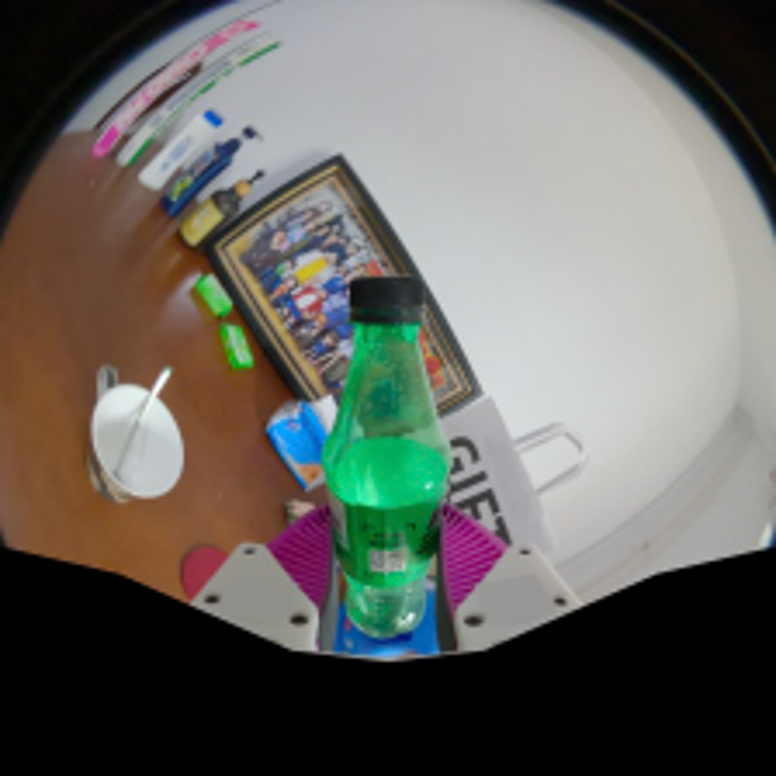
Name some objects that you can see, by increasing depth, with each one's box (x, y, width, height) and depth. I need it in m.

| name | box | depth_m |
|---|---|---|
| red round object | [180, 547, 49, 52] | 0.231 |
| dark blue bottle | [163, 139, 79, 79] | 0.369 |
| white gift bag | [440, 395, 145, 156] | 0.464 |
| small green packet | [194, 274, 38, 45] | 0.468 |
| small green packet | [218, 322, 35, 49] | 0.475 |
| blue and white packet | [267, 402, 62, 90] | 0.480 |
| framed group photo | [208, 156, 274, 260] | 0.554 |

